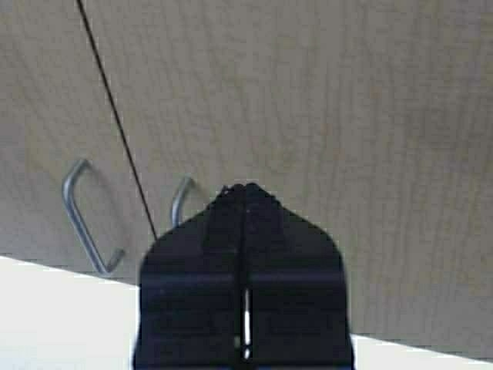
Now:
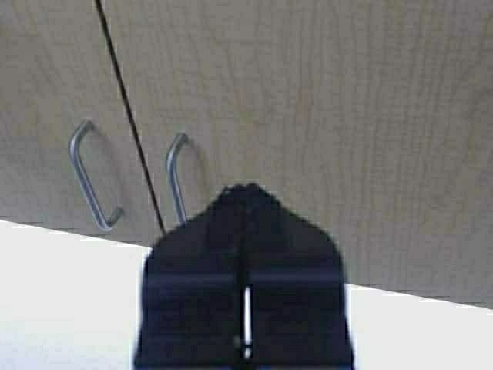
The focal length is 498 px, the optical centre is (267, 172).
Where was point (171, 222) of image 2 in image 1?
hidden
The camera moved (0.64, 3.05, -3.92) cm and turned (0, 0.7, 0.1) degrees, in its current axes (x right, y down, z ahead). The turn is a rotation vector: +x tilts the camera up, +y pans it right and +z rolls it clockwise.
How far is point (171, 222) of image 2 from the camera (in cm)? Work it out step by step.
Same point in image 1: hidden, so can't triangulate
Estimated depth ≈ 42.9 cm
